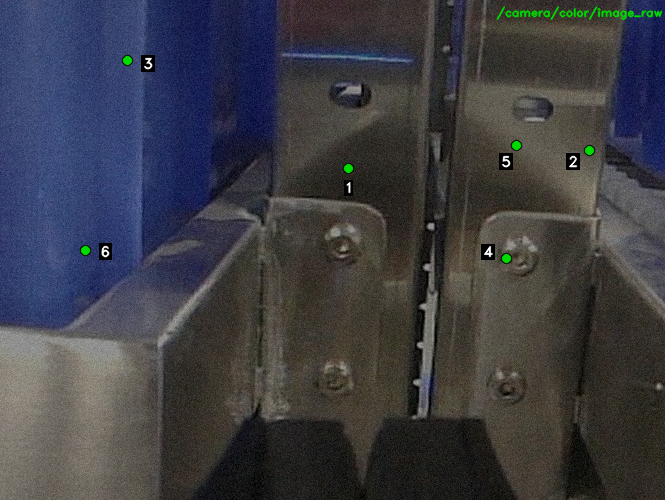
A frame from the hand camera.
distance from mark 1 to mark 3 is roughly 8.0 centimeters
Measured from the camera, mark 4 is 28.7 centimeters away.
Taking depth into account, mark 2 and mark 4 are 4.2 centimeters apart.
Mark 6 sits 25.1 centimeters from the camera.
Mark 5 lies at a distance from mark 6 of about 12.7 centimeters.
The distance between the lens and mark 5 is 28.1 centimeters.
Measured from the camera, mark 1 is 29.5 centimeters away.
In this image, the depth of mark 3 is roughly 24.6 centimeters.
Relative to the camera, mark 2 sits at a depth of 28.9 centimeters.
